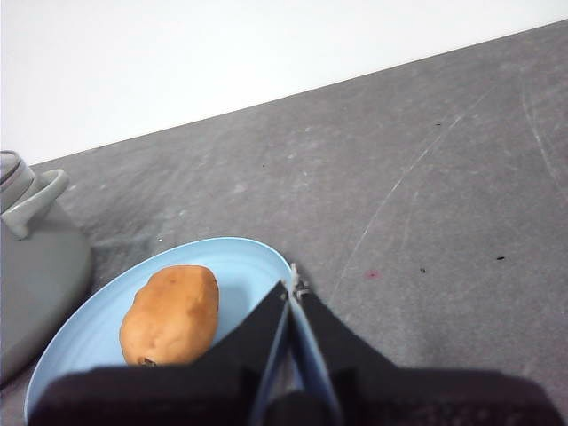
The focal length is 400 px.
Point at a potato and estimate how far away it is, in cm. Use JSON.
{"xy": [169, 327], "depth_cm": 24.9}
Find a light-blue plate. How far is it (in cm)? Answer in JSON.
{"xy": [247, 268], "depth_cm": 35.0}
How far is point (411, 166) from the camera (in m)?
0.420
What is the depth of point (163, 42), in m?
0.736
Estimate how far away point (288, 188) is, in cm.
46.1
